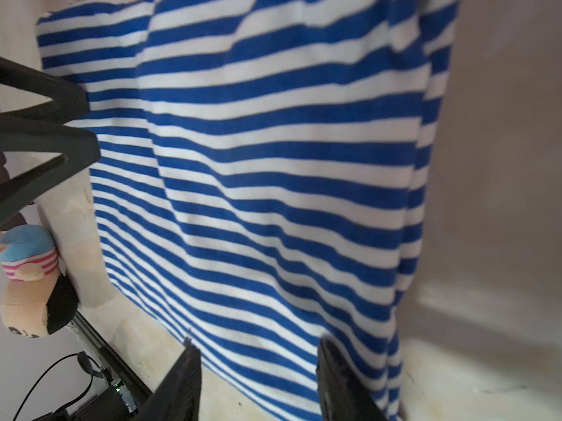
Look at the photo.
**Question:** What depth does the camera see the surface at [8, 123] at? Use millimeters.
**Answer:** 101 mm

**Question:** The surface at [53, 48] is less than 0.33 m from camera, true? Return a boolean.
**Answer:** true

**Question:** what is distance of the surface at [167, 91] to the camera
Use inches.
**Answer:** 4.0 in

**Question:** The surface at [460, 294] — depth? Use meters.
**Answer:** 0.087 m

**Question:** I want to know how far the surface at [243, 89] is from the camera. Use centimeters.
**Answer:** 8.3 cm

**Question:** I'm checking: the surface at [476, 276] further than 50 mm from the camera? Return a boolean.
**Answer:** true

